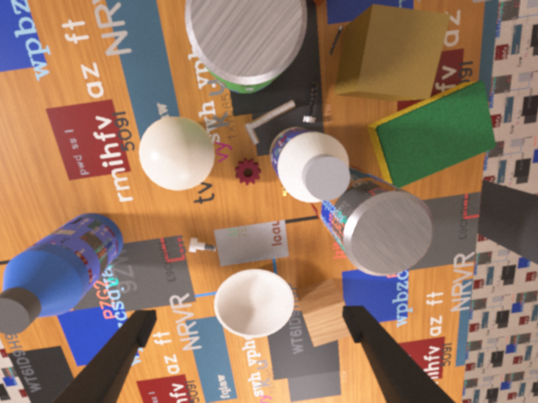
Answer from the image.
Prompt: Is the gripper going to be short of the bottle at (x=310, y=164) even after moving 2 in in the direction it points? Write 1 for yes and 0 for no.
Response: 1

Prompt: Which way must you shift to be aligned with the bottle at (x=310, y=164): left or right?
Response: right

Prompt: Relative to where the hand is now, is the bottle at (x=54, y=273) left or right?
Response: left

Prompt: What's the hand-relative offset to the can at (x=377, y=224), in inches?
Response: right 3.5 in, up 0.1 in and forward 3.4 in

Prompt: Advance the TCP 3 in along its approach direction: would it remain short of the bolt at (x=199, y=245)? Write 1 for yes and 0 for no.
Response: 1

